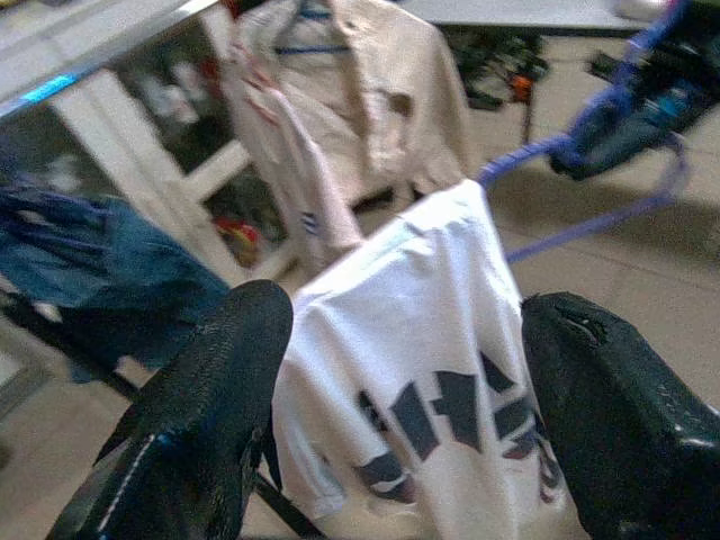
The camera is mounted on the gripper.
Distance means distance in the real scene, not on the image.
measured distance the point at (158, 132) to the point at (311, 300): 959 millimetres.
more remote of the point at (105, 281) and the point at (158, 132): The point at (158, 132).
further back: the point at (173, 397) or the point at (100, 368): The point at (100, 368).
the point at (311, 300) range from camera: 236 millimetres.
